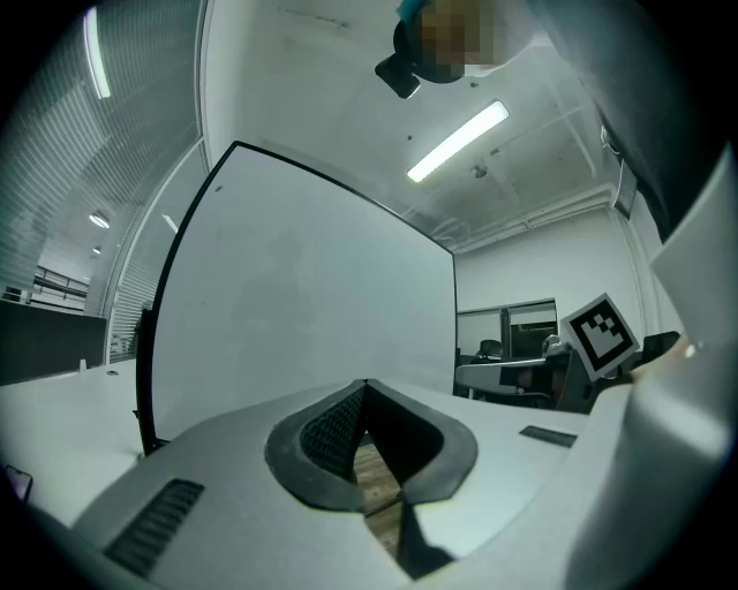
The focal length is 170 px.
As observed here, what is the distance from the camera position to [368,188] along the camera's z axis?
2.626 m

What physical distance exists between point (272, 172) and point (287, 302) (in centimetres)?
40.1

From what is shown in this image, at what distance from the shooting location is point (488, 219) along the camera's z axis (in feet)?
9.035

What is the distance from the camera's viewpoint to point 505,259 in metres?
2.940

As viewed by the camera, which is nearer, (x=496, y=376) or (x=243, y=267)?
(x=496, y=376)

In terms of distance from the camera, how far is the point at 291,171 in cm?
46.0

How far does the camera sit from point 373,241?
1.982ft

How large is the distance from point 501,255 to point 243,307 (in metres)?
4.111

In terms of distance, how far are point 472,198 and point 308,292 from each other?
324.0 cm

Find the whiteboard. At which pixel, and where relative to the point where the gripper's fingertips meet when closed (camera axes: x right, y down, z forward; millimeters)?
[310, 310], offset (-154, -13, 317)

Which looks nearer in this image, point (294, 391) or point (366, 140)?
point (294, 391)

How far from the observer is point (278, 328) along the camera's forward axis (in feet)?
1.219

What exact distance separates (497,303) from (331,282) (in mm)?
3546

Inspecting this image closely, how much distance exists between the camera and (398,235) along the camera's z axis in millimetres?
699

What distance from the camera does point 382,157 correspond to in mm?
2124

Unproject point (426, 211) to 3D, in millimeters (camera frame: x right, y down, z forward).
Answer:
(1048, -1517, 2903)

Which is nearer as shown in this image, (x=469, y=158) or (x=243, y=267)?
(x=243, y=267)

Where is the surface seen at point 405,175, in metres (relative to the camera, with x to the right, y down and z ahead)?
(0.568, -1.838, 2.347)
